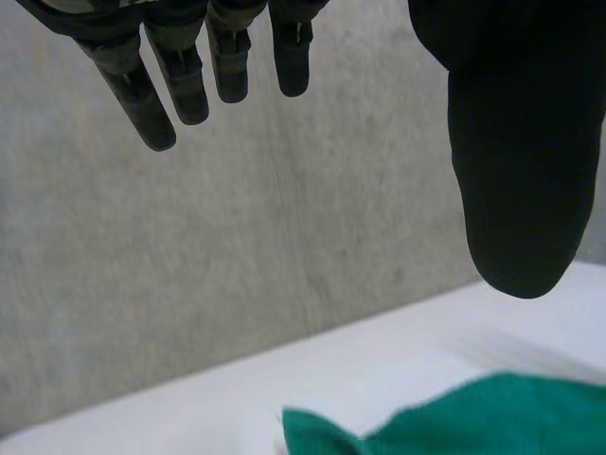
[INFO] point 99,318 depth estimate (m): 0.630
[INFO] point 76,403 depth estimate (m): 0.628
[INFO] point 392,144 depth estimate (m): 0.773
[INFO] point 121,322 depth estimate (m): 0.641
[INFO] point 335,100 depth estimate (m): 0.727
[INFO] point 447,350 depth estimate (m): 0.644
